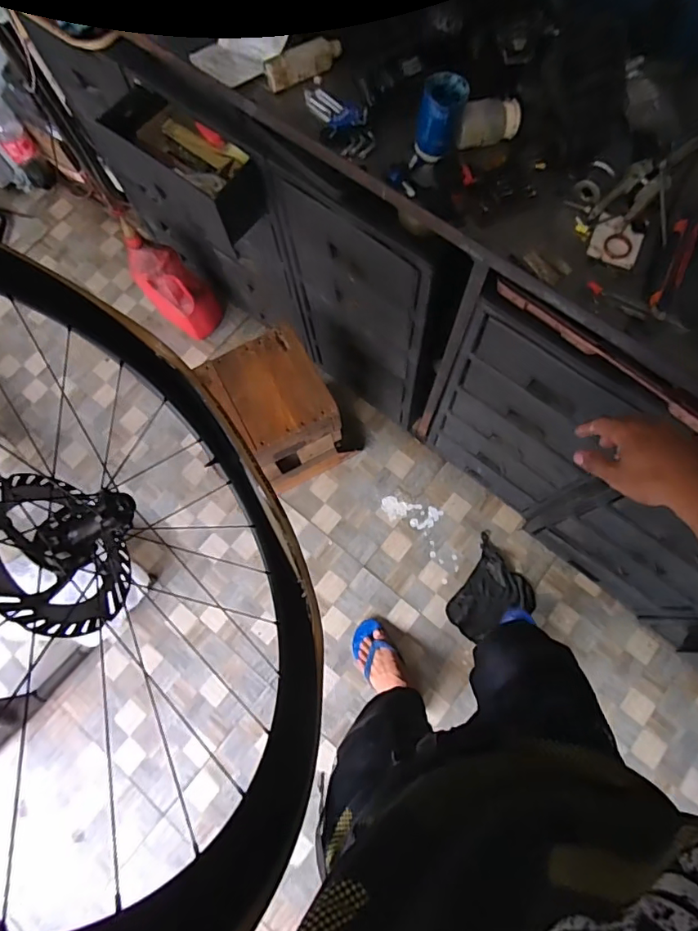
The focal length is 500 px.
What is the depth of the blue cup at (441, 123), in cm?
66.7
